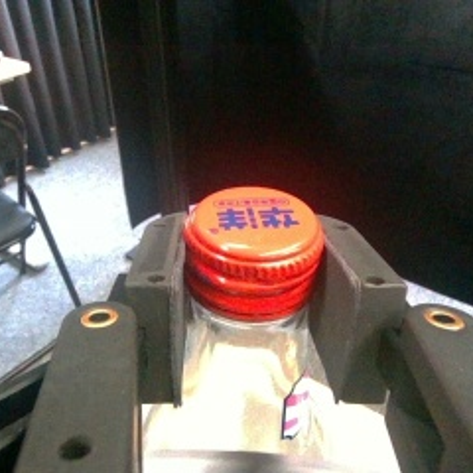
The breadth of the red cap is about 2.7 cm.
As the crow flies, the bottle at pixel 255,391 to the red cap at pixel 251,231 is 3.6 cm.
